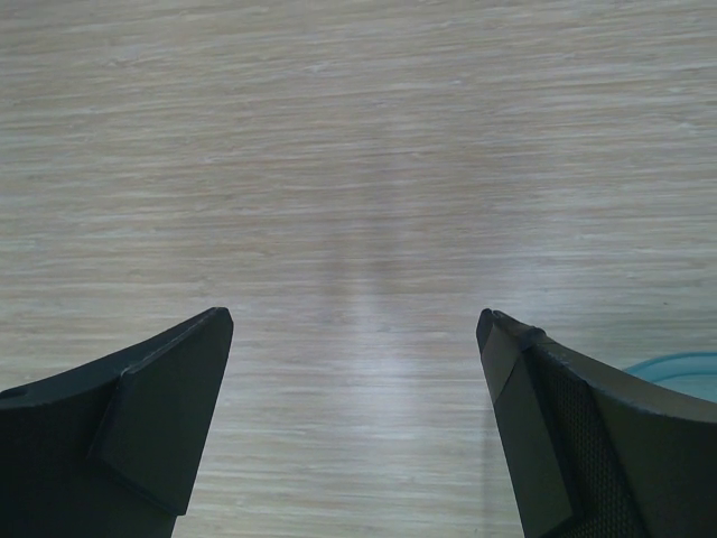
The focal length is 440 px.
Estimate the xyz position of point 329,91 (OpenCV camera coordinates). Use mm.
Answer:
(-22, -129, 319)

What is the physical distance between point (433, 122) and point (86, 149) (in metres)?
0.271

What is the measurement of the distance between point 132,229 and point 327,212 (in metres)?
0.156

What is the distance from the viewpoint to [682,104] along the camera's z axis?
290mm

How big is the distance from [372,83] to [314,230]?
114mm

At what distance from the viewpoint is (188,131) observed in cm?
33.3

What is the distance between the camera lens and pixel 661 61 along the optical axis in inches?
11.44

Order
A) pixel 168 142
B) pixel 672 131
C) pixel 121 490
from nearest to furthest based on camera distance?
pixel 121 490, pixel 672 131, pixel 168 142

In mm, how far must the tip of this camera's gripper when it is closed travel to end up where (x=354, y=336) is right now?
178

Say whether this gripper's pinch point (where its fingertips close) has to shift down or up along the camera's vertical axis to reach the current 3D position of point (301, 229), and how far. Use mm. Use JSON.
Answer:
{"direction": "up", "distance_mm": 47}

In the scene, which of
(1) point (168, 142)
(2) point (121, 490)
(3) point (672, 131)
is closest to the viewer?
(2) point (121, 490)

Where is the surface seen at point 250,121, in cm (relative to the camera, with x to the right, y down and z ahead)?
(-8.2, -11.0, 32.7)

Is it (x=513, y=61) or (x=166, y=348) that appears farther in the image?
(x=513, y=61)

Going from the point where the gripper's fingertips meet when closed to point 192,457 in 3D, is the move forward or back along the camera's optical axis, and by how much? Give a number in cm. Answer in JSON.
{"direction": "back", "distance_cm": 3.1}

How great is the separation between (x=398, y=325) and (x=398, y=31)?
0.210m

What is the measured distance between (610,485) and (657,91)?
310mm

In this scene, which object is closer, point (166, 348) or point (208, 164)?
point (166, 348)

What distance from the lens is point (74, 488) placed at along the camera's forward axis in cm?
7.1

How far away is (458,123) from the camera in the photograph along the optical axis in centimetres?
30.8

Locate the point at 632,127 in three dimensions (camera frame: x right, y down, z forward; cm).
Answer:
(18.4, -9.6, 29.4)

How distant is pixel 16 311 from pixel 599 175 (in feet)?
1.520

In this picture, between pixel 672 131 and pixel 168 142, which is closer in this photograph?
pixel 672 131

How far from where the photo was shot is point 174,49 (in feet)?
1.091

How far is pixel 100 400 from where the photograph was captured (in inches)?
3.02

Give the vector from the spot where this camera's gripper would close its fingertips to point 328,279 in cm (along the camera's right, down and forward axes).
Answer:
(-2.0, -1.0, 17.5)

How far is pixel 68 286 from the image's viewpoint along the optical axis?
352mm

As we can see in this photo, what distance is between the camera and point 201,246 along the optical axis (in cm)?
33.6
